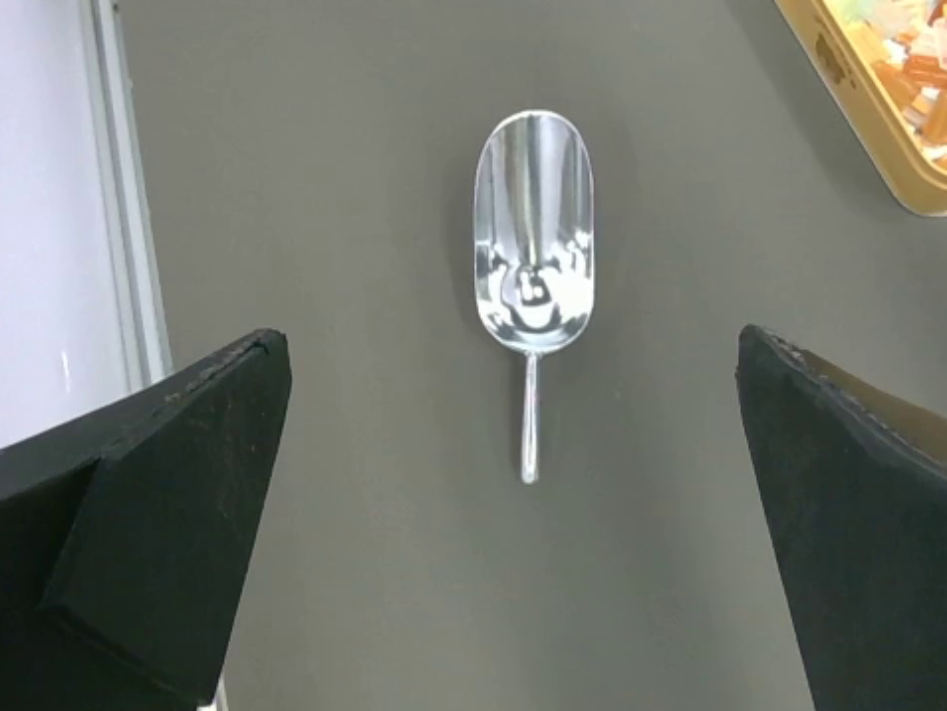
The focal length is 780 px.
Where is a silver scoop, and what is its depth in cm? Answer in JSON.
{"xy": [531, 201], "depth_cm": 37.6}
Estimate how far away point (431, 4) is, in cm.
47.1
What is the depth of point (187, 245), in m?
0.480
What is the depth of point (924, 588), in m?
0.080
